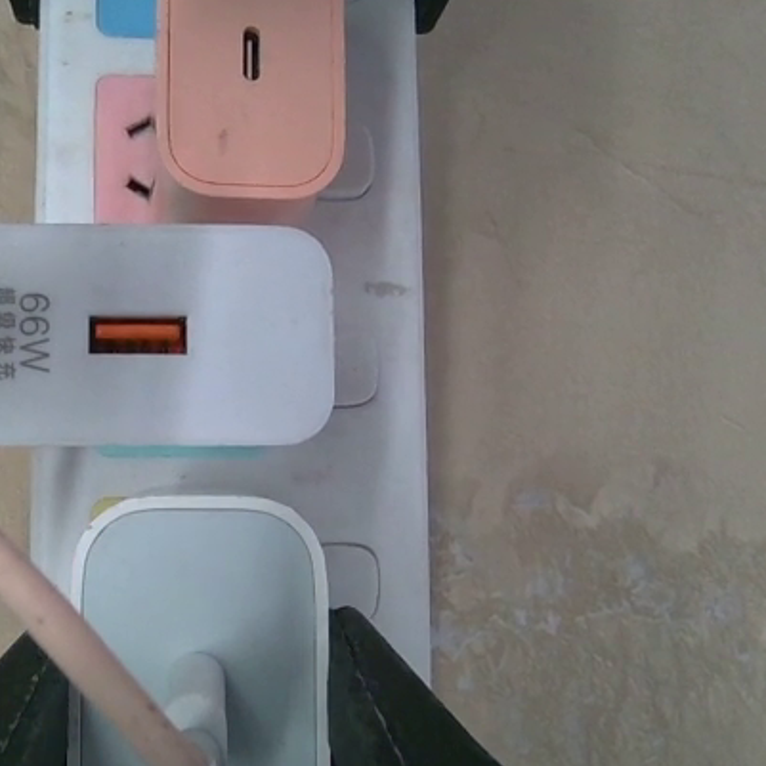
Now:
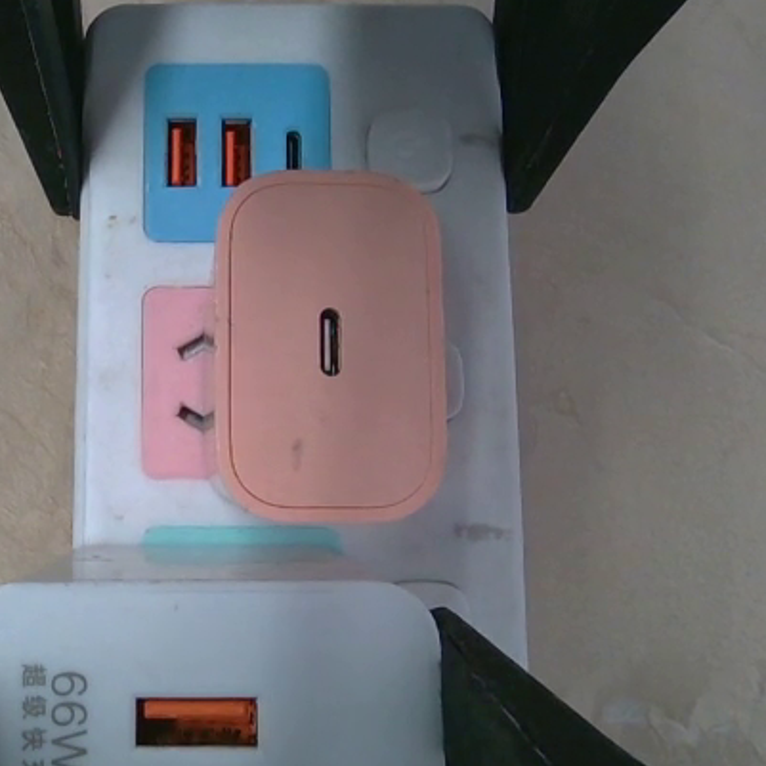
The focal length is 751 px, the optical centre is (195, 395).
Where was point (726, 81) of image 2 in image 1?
out of view
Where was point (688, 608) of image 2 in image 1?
[595, 411]
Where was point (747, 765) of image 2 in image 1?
[639, 544]
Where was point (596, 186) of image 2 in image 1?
[526, 23]
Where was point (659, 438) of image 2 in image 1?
[576, 259]
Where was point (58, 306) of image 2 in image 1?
[4, 122]
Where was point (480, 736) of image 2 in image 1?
on the gripper
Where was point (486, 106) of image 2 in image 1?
out of view
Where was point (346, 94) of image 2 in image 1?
out of view
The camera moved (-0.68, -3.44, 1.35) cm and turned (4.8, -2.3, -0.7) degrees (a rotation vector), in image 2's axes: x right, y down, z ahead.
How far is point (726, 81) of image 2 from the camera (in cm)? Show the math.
Same point in image 1: out of view, so can't triangulate
Depth ≈ 25.5 cm
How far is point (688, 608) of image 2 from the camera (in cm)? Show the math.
Same point in image 1: (595, 411)
Lens distortion: too large to triangulate
Depth ≈ 20.5 cm
